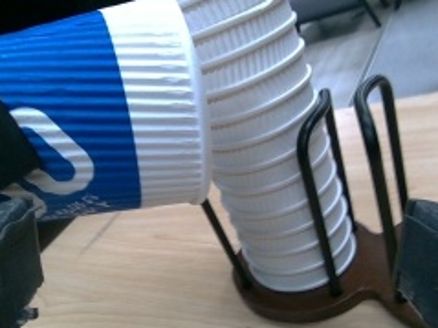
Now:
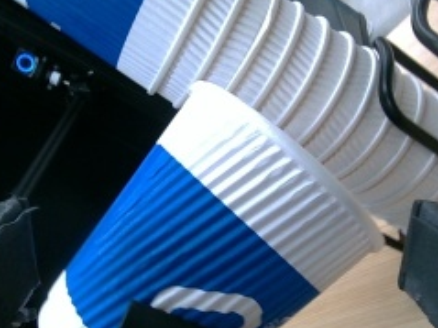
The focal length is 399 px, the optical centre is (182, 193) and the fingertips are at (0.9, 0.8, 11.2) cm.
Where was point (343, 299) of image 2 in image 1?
[161, 282]
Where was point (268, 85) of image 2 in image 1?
[225, 57]
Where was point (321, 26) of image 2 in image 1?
[297, 45]
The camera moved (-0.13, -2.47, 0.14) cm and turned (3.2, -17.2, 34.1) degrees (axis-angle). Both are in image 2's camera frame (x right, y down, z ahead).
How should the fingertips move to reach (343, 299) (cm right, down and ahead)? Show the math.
Same point in image 1: (161, 282)
Lens distortion: small
Corrected for the turn = (161, 282) rotated by (-3.2, 17.2, -34.1) degrees = (341, 269)
Parallax in y = 269 − 299 = -30 px
Pixels from centre = 269 − 193 = 76 px
Depth = (focal length × move down − pixels from centre × move ahead) / parallax = (399 × (-2.47) − 76 × 0.14) / (-30) = (-985.53 − 10.64) / (-30) = -996.17 / (-30) = 33.2 cm
Right of the camera = (x − centre x) × depth / focal length = (343 − 182) × 33.2 / 399 = 13.4 cm
Down from the camera = (y − centre y) × depth / focal length = (299 − 193) × 33.2 / 399 = 8.8 cm
Offset = (right, down, depth) − fingertips = (13.4, 8.8, 33.2) − (0.9, 0.8, 11.2) = (12.5, 8.0, 22.0) cm
Is that point where the fingertips would close? no
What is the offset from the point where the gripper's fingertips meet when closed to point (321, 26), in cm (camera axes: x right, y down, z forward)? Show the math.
Same point in image 1: (297, 45)
Lens distortion: small
Corrected for the turn = (297, 45) rotated by (-3.2, 17.2, -34.1) degrees = (319, -23)
Parallax in y = -23 − 26 = -49 px
Pixels from centre = -23 − 193 = -216 px
Depth = (focal length × move down − pixels from centre × move ahead) / parallax = (399 × (-2.47) − (-216) × 0.14) / (-49) = (-985.53 − (-30.24)) / (-49) = -955.29 / (-49) = 19.5 cm
Right of the camera = (x − centre x) × depth / focal length = (321 − 182) × 19.5 / 399 = 6.8 cm
Down from the camera = (y − centre y) × depth / focal length = (26 − 193) × 19.5 / 399 = -8.2 cm
Offset = (right, down, depth) − fingertips = (6.8, -8.2, 19.5) − (0.9, 0.8, 11.2) = (5.9, -9.0, 8.3) cm
Is that point where the fingertips would close? no
